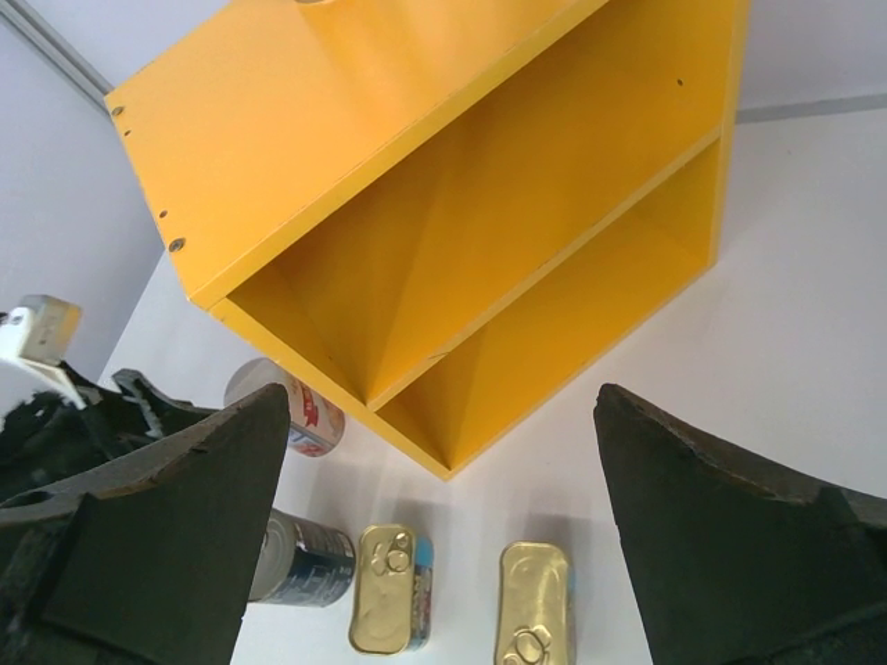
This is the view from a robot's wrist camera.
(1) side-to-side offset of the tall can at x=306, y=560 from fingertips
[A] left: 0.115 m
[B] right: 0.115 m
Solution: A
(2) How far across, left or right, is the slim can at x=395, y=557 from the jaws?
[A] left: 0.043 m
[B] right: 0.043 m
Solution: A
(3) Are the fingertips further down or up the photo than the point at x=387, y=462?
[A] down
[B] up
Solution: B
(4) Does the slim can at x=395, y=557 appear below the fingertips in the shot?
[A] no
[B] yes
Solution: B
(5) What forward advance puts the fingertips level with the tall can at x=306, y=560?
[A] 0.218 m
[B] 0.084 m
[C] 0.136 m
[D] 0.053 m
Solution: D
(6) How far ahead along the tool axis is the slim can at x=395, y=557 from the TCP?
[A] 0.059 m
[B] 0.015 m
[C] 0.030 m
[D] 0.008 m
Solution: A
